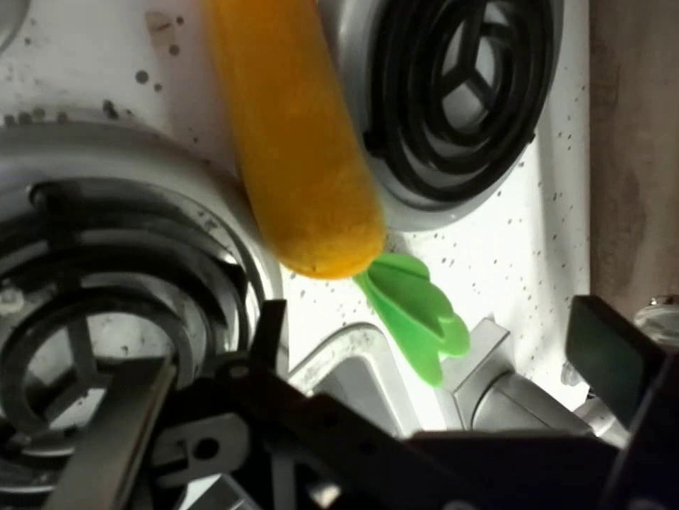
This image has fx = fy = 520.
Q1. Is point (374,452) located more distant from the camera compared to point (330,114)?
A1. no

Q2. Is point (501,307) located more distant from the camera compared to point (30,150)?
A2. yes

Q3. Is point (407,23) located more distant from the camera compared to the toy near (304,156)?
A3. yes

